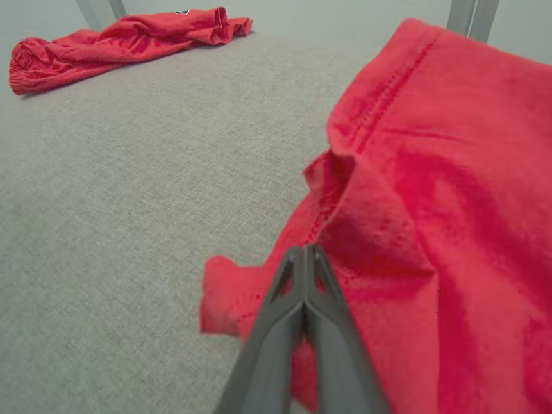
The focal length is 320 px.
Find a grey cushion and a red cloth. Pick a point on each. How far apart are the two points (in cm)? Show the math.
Grey cushion: pixel (63, 213), depth ~ 20.2 cm
Red cloth: pixel (54, 63), depth ~ 36.6 cm
Difference in the image plane ~ 23.2 cm
Depth difference = 36.6 - 20.2 = 16.4 cm
Total distance = sqrt(difference in the image plane**2 + depth difference**2) = sqrt(23.2**2 + 16.4**2) = 28.4 cm
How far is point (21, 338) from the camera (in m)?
0.154
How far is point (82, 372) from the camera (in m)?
0.138
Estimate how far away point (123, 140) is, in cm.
24.5
